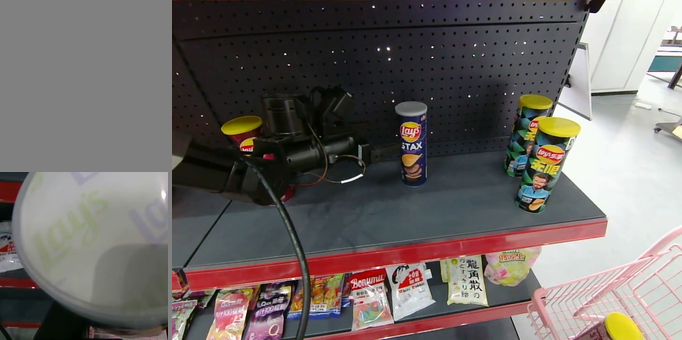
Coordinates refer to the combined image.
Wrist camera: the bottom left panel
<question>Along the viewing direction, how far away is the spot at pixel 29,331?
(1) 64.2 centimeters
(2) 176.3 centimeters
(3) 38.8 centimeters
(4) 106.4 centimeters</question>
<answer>4</answer>
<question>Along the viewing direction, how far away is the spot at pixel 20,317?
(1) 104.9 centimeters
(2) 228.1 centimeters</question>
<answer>1</answer>
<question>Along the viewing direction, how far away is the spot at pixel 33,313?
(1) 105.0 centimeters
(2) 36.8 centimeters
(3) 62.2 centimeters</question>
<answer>1</answer>
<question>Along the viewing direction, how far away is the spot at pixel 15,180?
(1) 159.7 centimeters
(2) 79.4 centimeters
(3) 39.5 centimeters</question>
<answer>3</answer>
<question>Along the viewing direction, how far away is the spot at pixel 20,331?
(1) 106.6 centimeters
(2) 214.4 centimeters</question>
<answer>1</answer>
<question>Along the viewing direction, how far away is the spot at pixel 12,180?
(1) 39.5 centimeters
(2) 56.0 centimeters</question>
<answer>1</answer>
